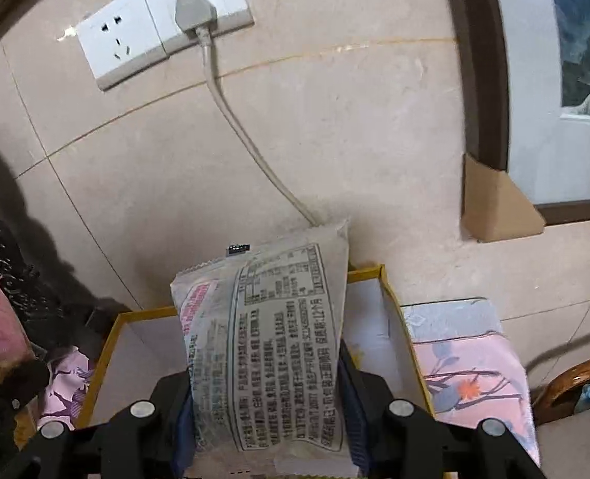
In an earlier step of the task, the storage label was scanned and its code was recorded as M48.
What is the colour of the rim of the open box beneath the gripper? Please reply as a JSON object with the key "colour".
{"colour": "yellow"}
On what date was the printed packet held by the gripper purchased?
The photo cannot show when the packet was purchased.
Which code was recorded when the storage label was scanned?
The recorded code was M48.
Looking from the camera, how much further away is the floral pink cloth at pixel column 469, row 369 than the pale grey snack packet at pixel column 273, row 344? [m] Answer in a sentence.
Depth difference is 0.220 m.
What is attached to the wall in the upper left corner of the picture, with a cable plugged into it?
White electrical sockets
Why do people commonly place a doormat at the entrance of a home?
A doormat allows people to wipe dirt and moisture from their shoes before they enter.
